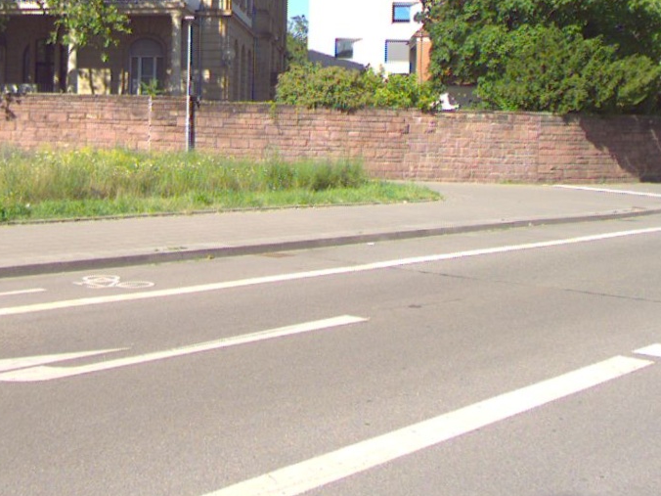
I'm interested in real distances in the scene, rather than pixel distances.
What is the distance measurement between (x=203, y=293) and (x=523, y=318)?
9.43 feet

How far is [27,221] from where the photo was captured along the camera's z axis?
1382 cm

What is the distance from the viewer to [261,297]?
9582 millimetres

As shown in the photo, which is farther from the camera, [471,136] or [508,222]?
[471,136]

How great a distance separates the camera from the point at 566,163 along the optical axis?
34.9 metres

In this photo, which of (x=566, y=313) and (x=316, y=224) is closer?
(x=566, y=313)

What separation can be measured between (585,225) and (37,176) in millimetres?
10227

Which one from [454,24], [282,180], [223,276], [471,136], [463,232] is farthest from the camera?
[454,24]

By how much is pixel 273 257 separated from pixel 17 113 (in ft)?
62.9

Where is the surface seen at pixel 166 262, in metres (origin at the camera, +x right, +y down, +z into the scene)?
(-1.98, 0.19, 11.81)

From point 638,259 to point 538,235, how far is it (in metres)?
3.18

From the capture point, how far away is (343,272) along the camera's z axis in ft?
38.4

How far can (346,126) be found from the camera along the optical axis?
3092 centimetres

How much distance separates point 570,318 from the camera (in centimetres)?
919

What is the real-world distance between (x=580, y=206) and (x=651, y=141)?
16.1m

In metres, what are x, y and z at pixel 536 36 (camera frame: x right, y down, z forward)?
(6.76, -6.92, 34.90)

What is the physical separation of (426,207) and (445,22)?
39014 mm

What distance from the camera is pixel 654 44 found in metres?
35.1

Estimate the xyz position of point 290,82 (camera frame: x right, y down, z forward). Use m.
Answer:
(-1.23, -4.96, 30.84)

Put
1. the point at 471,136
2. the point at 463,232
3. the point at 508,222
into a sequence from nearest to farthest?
the point at 463,232 < the point at 508,222 < the point at 471,136

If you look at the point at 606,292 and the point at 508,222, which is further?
the point at 508,222

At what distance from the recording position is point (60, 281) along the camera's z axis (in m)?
9.98

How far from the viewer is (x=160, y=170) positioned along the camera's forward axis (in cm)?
1882
